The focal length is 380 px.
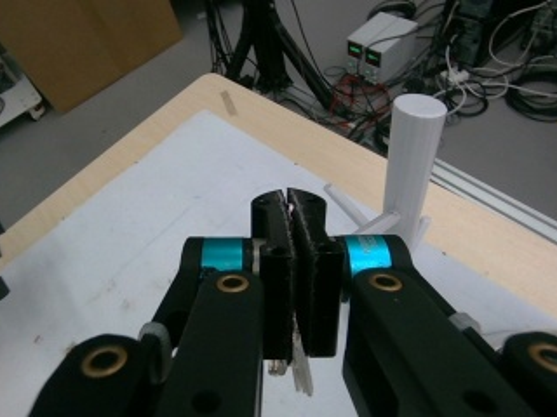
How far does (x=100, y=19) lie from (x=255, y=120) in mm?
1495

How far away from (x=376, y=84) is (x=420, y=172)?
1383mm

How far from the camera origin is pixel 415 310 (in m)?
0.066

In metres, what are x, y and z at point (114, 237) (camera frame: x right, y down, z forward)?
(-0.211, 0.037, 0.467)

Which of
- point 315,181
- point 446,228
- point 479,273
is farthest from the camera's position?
point 315,181

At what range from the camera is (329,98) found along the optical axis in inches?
55.41

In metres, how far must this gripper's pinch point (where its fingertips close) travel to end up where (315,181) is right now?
0.353

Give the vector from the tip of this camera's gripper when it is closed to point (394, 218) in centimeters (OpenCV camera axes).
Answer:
(6.0, -0.4, 8.6)

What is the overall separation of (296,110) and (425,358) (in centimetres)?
148.3

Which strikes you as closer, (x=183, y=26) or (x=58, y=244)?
(x=58, y=244)

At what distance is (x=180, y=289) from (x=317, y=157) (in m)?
0.422

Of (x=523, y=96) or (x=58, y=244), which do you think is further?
(x=523, y=96)

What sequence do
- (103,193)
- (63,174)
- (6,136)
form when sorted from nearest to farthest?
(103,193), (63,174), (6,136)

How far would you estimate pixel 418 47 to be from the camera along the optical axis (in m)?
1.496

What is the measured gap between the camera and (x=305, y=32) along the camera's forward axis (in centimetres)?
179.5

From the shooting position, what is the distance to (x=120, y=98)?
68.32 inches

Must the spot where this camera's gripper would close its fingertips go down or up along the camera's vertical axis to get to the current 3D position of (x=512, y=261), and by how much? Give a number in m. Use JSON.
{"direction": "down", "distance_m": 0.043}

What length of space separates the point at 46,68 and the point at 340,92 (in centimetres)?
128.9

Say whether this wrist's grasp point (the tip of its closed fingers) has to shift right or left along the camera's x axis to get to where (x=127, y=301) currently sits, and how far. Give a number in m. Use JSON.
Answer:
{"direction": "left", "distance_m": 0.170}

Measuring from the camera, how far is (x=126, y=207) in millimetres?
492

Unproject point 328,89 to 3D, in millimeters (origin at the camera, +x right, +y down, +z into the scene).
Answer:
(176, -433, 1392)

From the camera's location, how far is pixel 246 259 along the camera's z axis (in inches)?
3.53

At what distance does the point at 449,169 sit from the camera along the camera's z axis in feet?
3.997

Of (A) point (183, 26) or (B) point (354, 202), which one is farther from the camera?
(A) point (183, 26)

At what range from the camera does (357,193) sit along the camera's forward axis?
0.443m

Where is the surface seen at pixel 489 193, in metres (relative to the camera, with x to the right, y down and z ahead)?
(0.610, -0.043, 1.152)

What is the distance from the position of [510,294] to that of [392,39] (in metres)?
1.217
